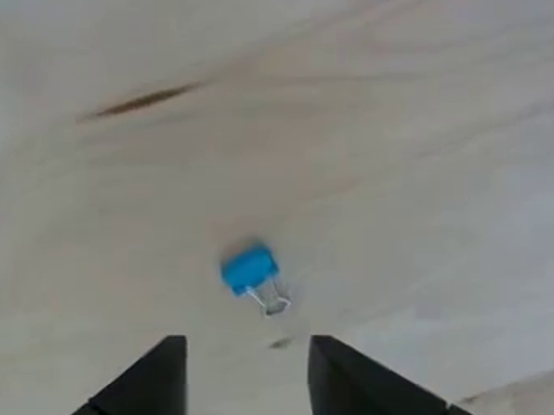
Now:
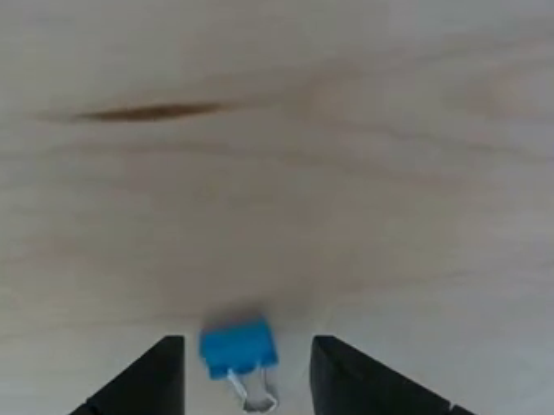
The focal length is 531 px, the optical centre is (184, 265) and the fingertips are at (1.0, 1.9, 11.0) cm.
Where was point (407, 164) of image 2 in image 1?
[333, 100]
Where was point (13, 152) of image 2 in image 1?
[57, 150]
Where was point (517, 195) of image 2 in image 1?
[413, 106]
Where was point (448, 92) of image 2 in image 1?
[348, 43]
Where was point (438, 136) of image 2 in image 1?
[349, 76]
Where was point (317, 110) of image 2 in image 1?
[261, 74]
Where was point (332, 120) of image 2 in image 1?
[274, 79]
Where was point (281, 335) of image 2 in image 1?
[279, 252]
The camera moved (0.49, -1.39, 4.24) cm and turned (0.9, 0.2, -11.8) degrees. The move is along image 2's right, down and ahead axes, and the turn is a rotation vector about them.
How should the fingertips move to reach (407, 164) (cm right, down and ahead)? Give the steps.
Match in image 1: (333, 100)
Lens distortion: small
Corrected for the turn = (333, 100) rotated by (-0.9, -0.2, 11.8) degrees = (360, 143)
Disparity in x = 360 − 407 = -47 px
Pixels from centre = 360 − 184 = 176 px
Depth = (focal length × move right − pixels from centre × move ahead) / disparity = (531 × 0.49 − 176 × 4.24) / (-47) = (260.19 − 746.24) / (-47) = -486.05 / (-47) = 10.3 cm
Right of the camera = (x − centre x) × depth / focal length = (407 − 184) × 10.3 / 531 = 4.3 cm
Down from the camera = (y − centre y) × depth / focal length = (164 − 265) × 10.3 / 531 = -2.0 cm
Offset = (right, down, depth) − fingertips = (4.3, -2.0, 10.3) − (1.0, 1.9, 11.0) = (3.3, -3.9, -0.7) cm
Between the fingers? no
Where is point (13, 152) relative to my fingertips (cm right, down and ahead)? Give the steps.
Match in image 1: (57, 150)
Lens distortion: small
Corrected for the turn = (57, 150) rotated by (-0.9, -0.2, 11.8) degrees = (81, 135)
Disparity in x = 81 − 13 = 68 px
Pixels from centre = 81 − 184 = -103 px
Depth = (focal length × move right − pixels from centre × move ahead) / disparity = (531 × 0.49 − (-103) × 4.24) / 68 = (260.19 − (-436.72)) / 68 = 696.91 / 68 = 10.2 cm
Right of the camera = (x − centre x) × depth / focal length = (13 − 184) × 10.2 / 531 = -3.3 cm
Down from the camera = (y − centre y) × depth / focal length = (152 − 265) × 10.2 / 531 = -2.2 cm
Offset = (right, down, depth) − fingertips = (-3.3, -2.2, 10.2) − (1.0, 1.9, 11.0) = (-4.3, -4.1, -0.8) cm
Between the fingers? no
